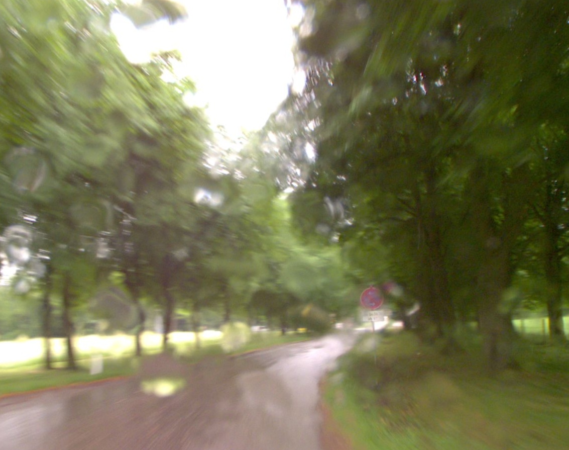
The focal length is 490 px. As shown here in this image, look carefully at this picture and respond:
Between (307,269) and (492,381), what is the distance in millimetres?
38727

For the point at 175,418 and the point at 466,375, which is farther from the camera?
the point at 466,375

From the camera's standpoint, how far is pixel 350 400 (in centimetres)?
957

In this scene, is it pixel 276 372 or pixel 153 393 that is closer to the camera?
pixel 153 393

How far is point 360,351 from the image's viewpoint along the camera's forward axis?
79.1ft

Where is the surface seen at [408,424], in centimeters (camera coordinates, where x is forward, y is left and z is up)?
(906, -220, -357)

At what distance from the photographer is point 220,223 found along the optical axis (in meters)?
22.3

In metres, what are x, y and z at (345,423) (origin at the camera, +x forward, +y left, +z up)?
(7.15, -0.87, -2.86)

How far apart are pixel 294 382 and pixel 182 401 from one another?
4.06 m

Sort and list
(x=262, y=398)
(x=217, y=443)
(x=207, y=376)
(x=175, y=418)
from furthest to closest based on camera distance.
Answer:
(x=207, y=376) → (x=262, y=398) → (x=175, y=418) → (x=217, y=443)

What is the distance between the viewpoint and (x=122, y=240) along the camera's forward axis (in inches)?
1293

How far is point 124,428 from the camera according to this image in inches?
255

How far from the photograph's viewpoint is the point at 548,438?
699cm

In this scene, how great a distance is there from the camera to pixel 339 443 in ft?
21.1

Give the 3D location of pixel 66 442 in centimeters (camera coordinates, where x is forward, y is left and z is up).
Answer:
(548, 279, -269)

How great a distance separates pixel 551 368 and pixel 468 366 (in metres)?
2.04

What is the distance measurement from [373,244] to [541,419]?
26165mm

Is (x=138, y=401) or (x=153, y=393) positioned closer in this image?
(x=138, y=401)

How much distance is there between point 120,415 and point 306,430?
2994 millimetres

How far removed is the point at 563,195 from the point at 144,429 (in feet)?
78.6

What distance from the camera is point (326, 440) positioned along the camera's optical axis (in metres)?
6.49

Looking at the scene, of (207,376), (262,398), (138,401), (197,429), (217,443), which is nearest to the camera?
(217,443)

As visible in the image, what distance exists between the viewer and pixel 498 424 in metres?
7.94
